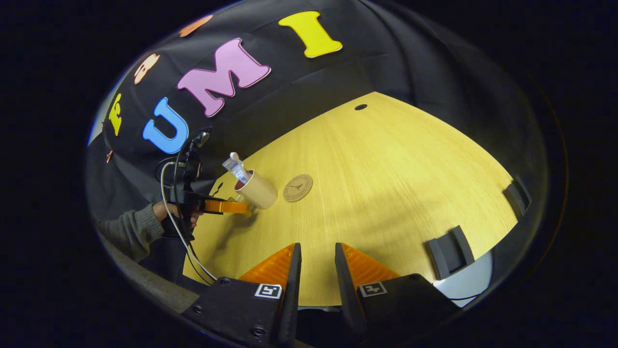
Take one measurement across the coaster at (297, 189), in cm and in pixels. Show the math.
Actual size: about 9.4 cm
Edge pixels: (284, 199), (311, 177)
Size in the image = sqrt((311 - 284)^2 + (199 - 177)^2) = 35 px
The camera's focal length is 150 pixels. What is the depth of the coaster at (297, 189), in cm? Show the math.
Depth = focal length * actual size / size in the image = 150 * 9.4 / 35 = 40.3 cm
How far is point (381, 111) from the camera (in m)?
0.447
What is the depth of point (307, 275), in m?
0.214
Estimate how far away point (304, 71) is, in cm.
50.3
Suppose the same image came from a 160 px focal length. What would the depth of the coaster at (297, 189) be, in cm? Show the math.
Depth = focal length * actual size / size in the image = 160 * 9.4 / 35 = 43.0 cm
